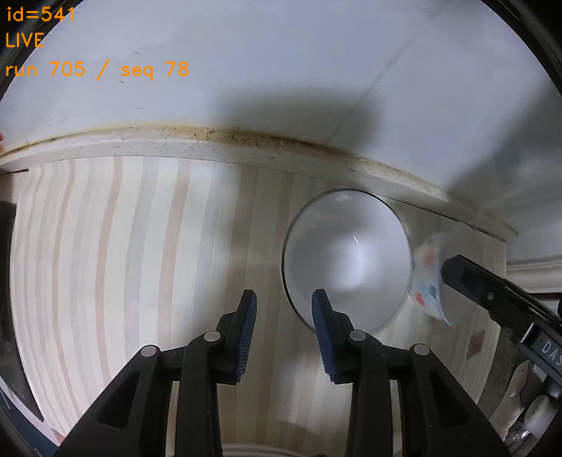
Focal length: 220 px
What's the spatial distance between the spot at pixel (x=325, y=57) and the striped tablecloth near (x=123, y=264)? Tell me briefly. Somewhere around 10 inches.
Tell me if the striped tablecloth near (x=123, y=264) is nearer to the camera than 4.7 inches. No.
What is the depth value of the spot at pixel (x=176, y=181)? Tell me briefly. About 8 inches from the camera.
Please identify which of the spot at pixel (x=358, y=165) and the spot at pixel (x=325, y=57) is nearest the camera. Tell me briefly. The spot at pixel (x=325, y=57) is closest.
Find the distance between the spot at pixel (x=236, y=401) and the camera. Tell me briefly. I'd say 7 inches.
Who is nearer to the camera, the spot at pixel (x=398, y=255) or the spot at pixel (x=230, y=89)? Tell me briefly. That would be the spot at pixel (x=230, y=89).
